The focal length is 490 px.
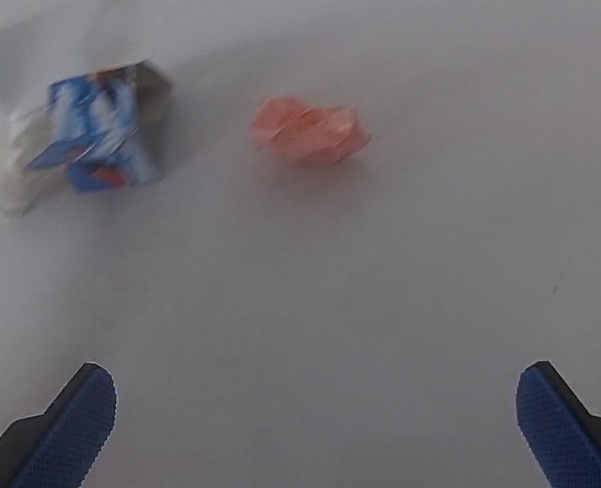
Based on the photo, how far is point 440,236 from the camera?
0.620 feet

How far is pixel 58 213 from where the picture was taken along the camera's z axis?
231 mm

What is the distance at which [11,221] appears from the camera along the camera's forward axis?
0.236 meters

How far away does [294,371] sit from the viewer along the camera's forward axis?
0.176 metres

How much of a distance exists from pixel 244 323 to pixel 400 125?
111 mm

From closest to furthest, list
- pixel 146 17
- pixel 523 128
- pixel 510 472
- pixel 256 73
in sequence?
pixel 510 472, pixel 523 128, pixel 256 73, pixel 146 17

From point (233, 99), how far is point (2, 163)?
0.412 ft

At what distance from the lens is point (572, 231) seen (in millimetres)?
179

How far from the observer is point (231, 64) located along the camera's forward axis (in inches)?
10.02

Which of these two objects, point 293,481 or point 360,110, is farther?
point 360,110

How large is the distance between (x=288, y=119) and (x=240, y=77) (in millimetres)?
62

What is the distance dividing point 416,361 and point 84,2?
1.138ft

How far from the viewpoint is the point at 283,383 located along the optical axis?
0.175 m

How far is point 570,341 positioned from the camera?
0.526 ft

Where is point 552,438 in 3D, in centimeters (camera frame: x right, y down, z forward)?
(5.3, 4.1, 8.8)

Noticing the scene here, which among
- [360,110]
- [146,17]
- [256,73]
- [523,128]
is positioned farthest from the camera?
[146,17]

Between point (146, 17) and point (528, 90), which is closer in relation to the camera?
point (528, 90)

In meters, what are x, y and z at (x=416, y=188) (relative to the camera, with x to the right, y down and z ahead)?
(0.048, -0.023, 0.200)

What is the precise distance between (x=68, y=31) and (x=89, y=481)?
0.299 meters

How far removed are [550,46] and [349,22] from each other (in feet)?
0.367

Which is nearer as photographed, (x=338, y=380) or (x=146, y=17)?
(x=338, y=380)

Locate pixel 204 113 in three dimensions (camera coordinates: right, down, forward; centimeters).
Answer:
(-4.9, -6.6, 24.1)

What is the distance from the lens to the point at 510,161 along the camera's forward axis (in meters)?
0.198
